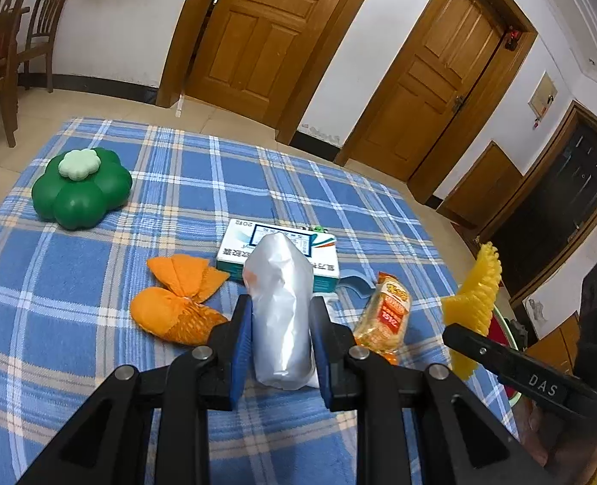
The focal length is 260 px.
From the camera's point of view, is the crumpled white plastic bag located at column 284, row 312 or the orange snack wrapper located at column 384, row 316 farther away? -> the orange snack wrapper
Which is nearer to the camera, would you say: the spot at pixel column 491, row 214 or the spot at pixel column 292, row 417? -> the spot at pixel column 292, row 417
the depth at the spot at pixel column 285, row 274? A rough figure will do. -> 0.11 metres
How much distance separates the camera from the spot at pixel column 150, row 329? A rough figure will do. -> 0.13 metres
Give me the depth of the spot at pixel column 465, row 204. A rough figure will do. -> 2.22 metres
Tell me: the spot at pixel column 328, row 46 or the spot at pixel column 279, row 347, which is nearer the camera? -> the spot at pixel column 279, row 347
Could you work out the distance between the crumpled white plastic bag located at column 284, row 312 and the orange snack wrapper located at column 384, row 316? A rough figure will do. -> 0.13 metres
